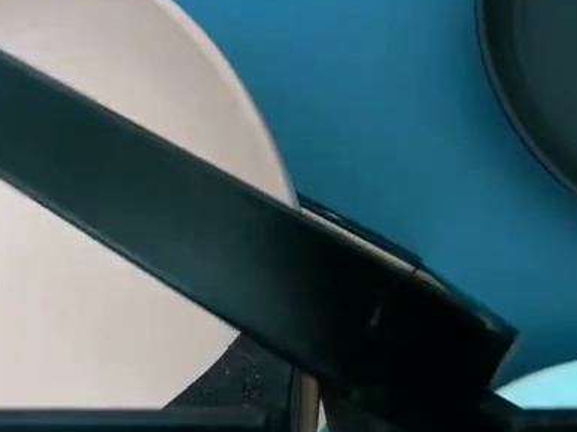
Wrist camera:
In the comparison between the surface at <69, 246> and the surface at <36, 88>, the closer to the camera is the surface at <36, 88>.
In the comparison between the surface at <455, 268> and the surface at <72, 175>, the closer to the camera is the surface at <72, 175>.
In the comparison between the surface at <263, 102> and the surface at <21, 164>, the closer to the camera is the surface at <21, 164>.
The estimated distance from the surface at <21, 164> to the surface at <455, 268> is 177 millimeters.
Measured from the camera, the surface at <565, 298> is 194 millimeters away.
